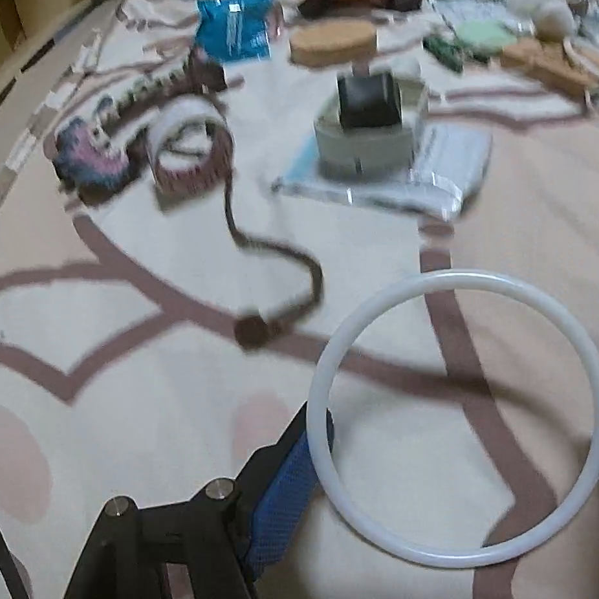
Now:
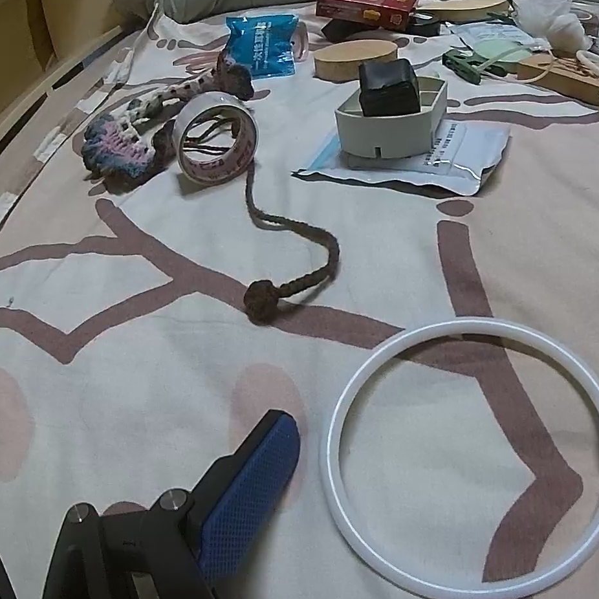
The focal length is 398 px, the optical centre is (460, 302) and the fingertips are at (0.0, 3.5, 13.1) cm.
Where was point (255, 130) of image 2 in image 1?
[232, 139]
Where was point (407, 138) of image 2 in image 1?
[388, 154]
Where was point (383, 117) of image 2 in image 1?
[364, 132]
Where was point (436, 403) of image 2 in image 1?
[424, 429]
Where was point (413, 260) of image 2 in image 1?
[396, 287]
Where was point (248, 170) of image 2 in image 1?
[225, 180]
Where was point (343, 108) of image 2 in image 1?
[322, 121]
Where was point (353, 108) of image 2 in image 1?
[332, 119]
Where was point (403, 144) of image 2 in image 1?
[383, 156]
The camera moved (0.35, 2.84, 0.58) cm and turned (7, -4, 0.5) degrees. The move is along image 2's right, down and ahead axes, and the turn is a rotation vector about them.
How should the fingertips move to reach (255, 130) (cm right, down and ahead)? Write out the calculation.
In image 1: (232, 139)
Lens distortion: significant, but it mostly cancels in the depth
Without the rotation = (232, 139) rotated by (-7, 4, -0.5) degrees = (275, 200)
Shift in y = 200 - 130 = 70 px
Pixels from centre = 200 - 302 = -102 px
Depth = (focal length × move down - pixels from centre × move ahead) / shift = (398 × 2.84 - (-102) × 0.58) / 70 = (1130.32 - (-59.16)) / 70 = 1189.48 / 70 = 17.0 cm
Right of the camera ≈ -10.5 cm
Down from the camera ≈ -8.8 cm
From the fingertips = (right, down, depth) - fingertips = (-10.5, -8.8, 17.0) - (0.0, 3.5, 13.1) = (-10.5, -12.3, 3.9) cm
Between the fingers? no
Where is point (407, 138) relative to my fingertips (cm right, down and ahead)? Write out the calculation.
In image 1: (388, 154)
Lens distortion: small
Without the rotation = (388, 154) rotated by (-7, 4, -0.5) degrees = (417, 209)
Shift in y = 209 - 138 = 71 px
Pixels from centre = 209 - 302 = -93 px
Depth = (focal length × move down - pixels from centre × move ahead) / shift = (398 × 2.84 - (-93) × 0.58) / 71 = (1130.32 - (-53.94)) / 71 = 1184.26 / 71 = 16.7 cm
Right of the camera ≈ -2.4 cm
Down from the camera ≈ -7.3 cm
From the fingertips = (right, down, depth) - fingertips = (-2.4, -7.3, 16.7) - (0.0, 3.5, 13.1) = (-2.4, -10.8, 3.6) cm
Between the fingers? no
